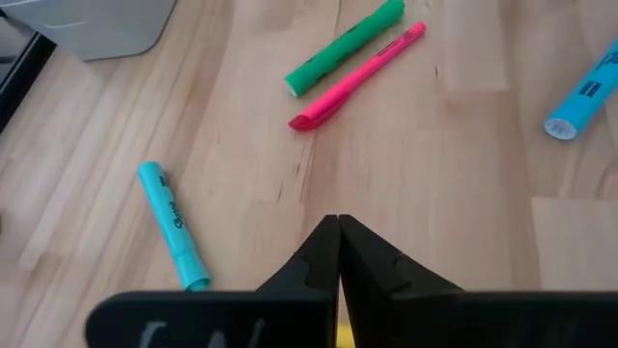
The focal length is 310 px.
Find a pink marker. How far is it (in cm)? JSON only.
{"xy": [324, 106], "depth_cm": 24.0}
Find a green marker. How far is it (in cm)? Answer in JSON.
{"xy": [323, 63], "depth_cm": 25.3}
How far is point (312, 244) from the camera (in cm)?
8.2
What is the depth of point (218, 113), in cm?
28.2
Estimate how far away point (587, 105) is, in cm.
18.2
